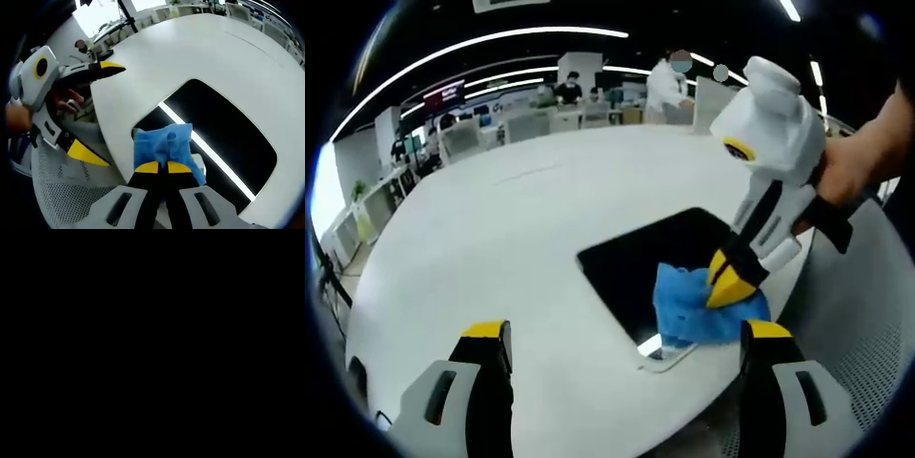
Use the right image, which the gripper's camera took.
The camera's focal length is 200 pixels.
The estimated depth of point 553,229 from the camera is 30 centimetres.
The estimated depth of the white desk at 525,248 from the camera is 26 centimetres.
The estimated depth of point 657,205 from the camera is 35 centimetres.
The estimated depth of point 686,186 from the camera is 43 centimetres.
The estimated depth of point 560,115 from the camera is 236 centimetres.
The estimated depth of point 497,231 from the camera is 29 centimetres.
